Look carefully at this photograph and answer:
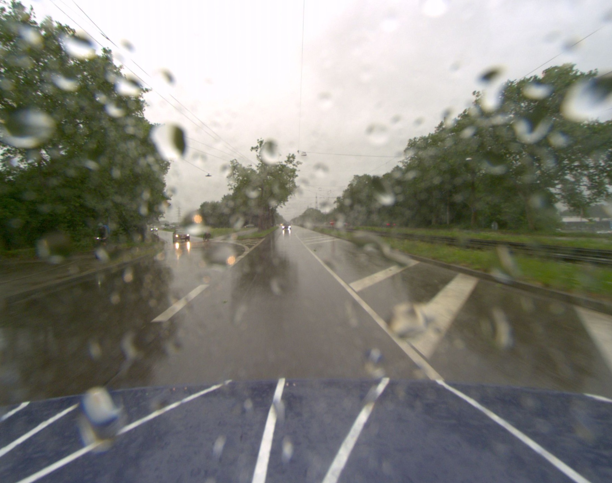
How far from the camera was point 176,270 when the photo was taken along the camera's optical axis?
11104mm

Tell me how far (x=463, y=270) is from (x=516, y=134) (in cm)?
3277

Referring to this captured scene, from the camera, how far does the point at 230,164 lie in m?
38.1

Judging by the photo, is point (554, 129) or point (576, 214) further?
point (576, 214)

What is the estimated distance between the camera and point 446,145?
4780 centimetres

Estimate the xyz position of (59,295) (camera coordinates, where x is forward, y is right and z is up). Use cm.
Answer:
(742, -631, -139)

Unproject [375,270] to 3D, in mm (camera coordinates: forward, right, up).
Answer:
(10327, 2202, -916)

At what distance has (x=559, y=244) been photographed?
1639cm

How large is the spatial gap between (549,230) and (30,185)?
5126cm

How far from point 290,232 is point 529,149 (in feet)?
152

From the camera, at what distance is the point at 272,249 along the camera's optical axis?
19.1 metres

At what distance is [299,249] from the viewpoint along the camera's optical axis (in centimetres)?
1823

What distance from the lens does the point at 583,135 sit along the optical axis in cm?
3364

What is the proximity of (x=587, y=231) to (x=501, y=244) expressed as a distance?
79.4 ft

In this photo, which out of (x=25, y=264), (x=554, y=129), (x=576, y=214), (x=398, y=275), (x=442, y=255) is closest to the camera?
(x=398, y=275)

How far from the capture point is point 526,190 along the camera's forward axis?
147ft

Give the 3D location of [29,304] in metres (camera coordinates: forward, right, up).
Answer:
(6.64, -6.38, -1.46)

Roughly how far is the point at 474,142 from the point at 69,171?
40.8 meters

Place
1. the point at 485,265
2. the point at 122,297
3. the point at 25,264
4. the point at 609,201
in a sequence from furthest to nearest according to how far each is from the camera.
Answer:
the point at 609,201, the point at 25,264, the point at 485,265, the point at 122,297

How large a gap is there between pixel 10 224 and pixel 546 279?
2294 centimetres

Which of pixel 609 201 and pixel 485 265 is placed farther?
pixel 609 201

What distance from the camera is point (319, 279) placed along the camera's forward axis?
8.97m

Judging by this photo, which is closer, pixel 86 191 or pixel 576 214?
pixel 86 191
